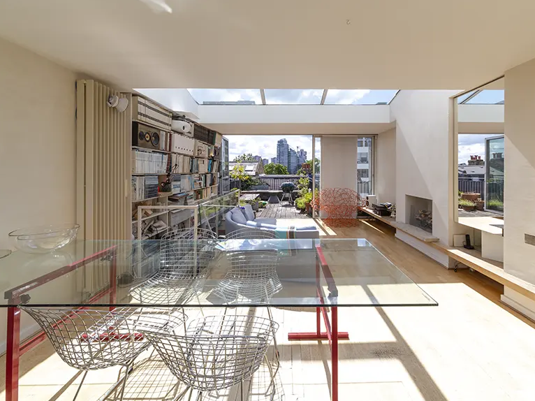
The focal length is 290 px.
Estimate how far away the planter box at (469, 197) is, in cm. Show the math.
Edge pixels: (460, 196), (481, 198)
True size ≈ 31.7 cm
Size in pixels = √((481 - 460)² + (198 - 196)²) = 21 px
Depth = focal length · true size / size in pixels = 290 · 31.7 / 21 = 437.8 cm
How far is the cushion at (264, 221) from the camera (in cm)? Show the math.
Edge pixels: (254, 220), (276, 222)
True size ≈ 39.4 cm
Size in pixels = √((276 - 254)² + (222 - 220)²) = 22 px
Depth = focal length · true size / size in pixels = 290 · 39.4 / 22 = 519.4 cm
